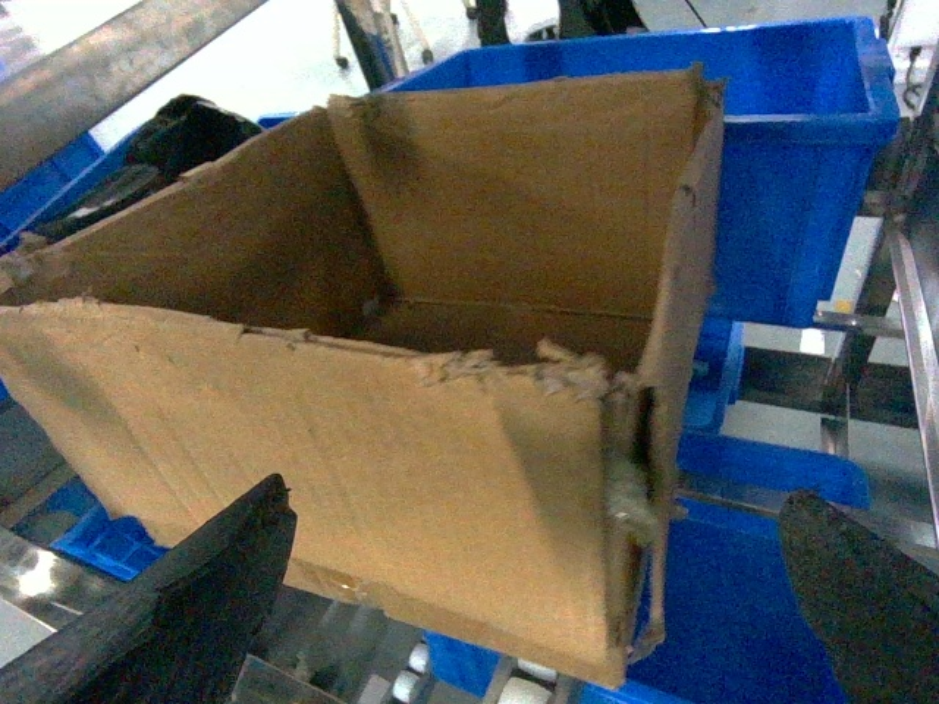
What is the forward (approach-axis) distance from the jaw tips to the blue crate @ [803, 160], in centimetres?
About 35.8 cm.
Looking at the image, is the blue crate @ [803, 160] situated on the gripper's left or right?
Right.
